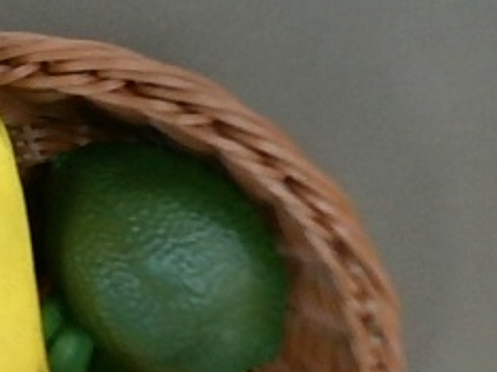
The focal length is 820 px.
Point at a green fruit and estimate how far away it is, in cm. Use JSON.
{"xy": [157, 248], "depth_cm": 23.1}
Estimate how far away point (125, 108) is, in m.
0.230
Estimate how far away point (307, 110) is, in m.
0.306
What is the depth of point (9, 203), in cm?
21.3
